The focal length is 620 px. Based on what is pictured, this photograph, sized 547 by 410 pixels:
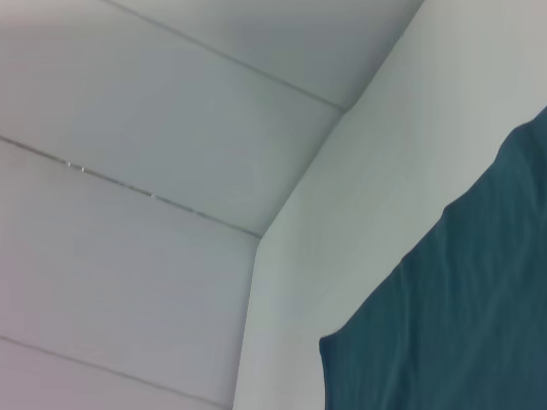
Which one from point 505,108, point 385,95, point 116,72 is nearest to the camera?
point 505,108

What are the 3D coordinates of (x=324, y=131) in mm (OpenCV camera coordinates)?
(92, -135, 1128)

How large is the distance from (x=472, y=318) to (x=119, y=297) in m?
0.783

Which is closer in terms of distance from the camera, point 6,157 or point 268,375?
point 268,375

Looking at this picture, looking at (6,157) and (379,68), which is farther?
(6,157)

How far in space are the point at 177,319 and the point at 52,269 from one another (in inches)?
9.53

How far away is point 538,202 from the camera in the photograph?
487mm

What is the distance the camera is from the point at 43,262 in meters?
1.137

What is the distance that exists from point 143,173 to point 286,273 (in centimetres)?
38.9

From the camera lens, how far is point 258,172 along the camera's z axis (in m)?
1.225

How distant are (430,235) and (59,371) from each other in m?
0.691

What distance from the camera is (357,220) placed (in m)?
0.847

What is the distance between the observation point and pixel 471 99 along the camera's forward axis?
0.659 metres

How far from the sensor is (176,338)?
1151 millimetres

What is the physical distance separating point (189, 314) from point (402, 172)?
1.940 ft

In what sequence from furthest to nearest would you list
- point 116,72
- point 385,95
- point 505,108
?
point 116,72 → point 385,95 → point 505,108

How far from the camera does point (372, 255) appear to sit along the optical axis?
2.478 feet

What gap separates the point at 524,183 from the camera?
512 millimetres

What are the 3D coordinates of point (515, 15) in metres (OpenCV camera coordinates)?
(0.246, -0.192, 0.635)

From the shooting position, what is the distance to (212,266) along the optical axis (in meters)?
1.281

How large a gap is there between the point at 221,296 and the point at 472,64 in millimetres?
730

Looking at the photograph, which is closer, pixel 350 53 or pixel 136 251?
pixel 350 53

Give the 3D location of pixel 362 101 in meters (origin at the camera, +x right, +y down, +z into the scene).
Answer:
(0.146, -0.171, 1.023)
